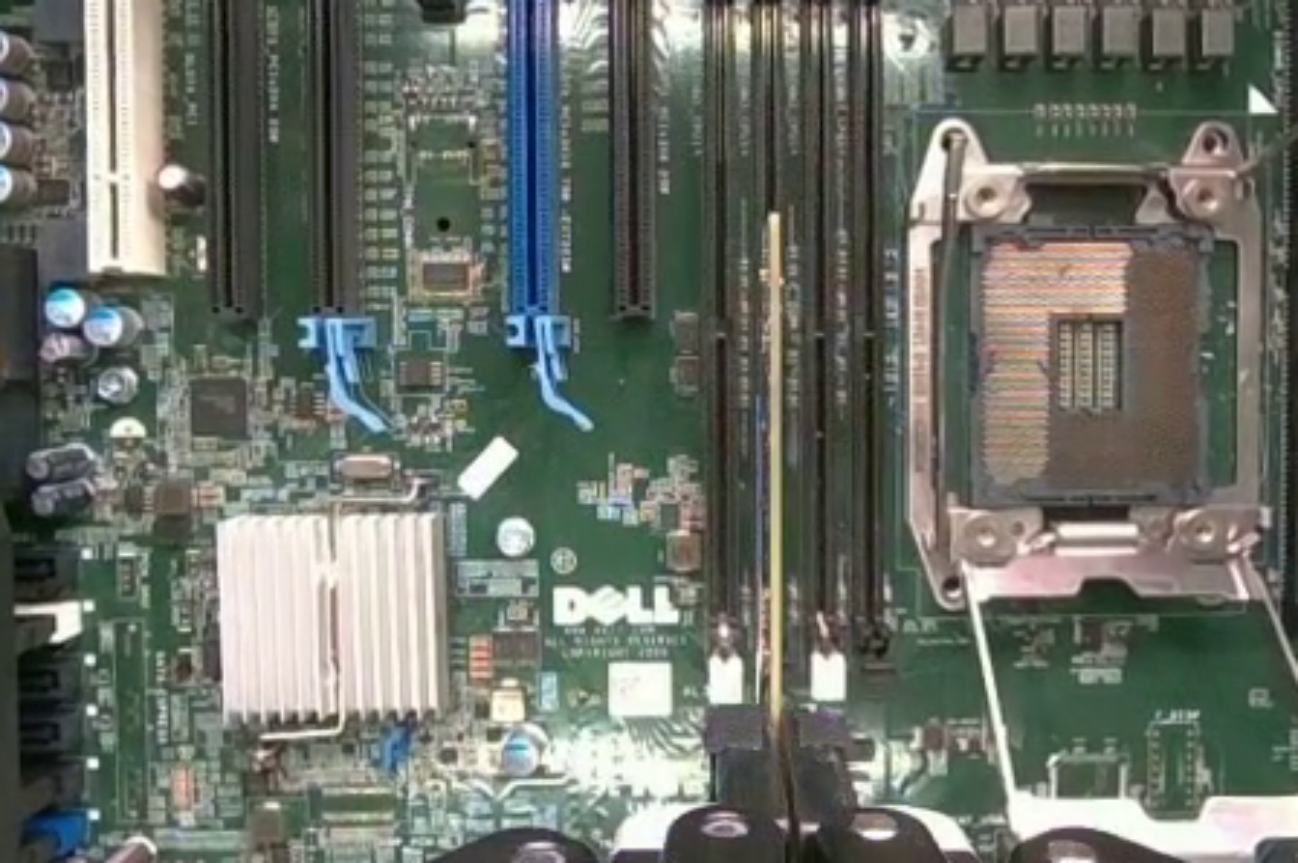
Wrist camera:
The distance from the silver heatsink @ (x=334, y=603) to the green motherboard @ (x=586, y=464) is 0.06 meters.
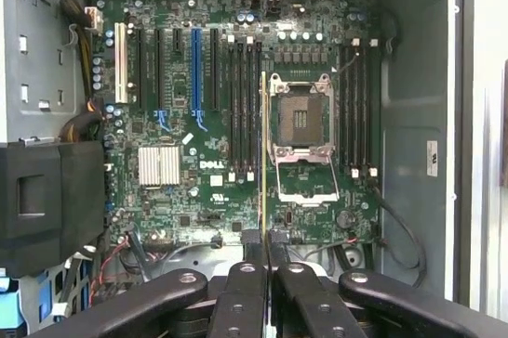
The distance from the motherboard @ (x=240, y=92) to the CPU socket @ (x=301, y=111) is 0.07 meters.
